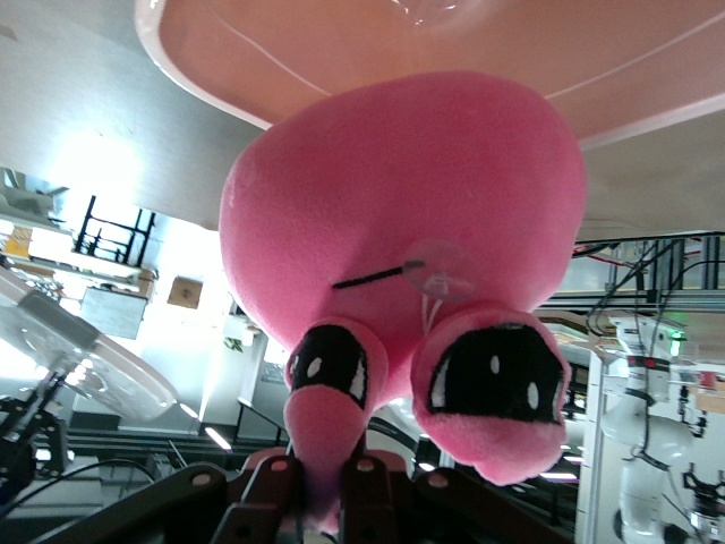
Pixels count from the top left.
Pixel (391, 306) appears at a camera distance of 157 mm.
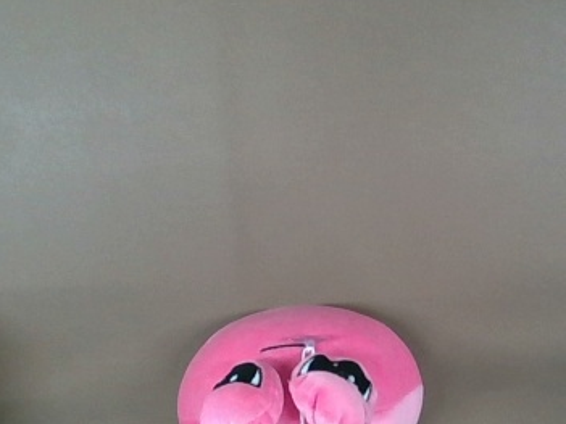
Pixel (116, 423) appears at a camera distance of 565 mm.
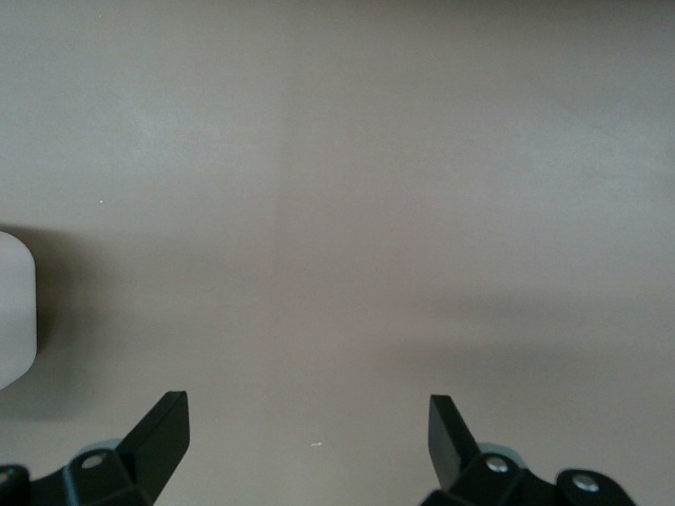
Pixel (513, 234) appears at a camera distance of 519 mm.
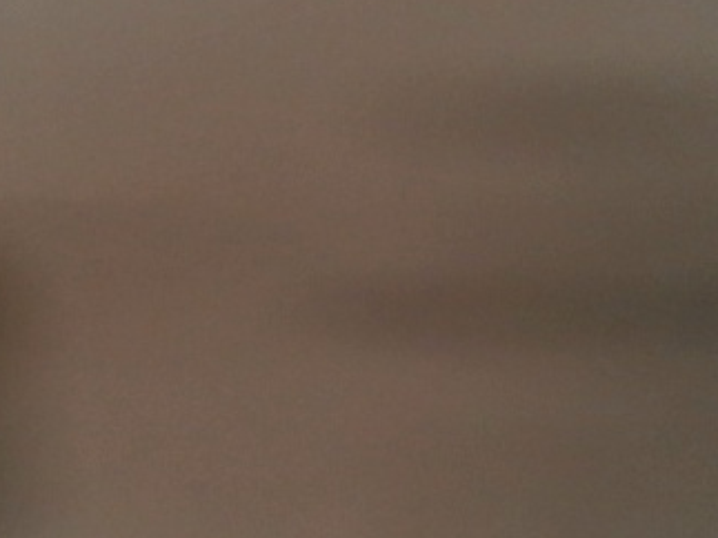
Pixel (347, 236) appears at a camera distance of 463 mm.
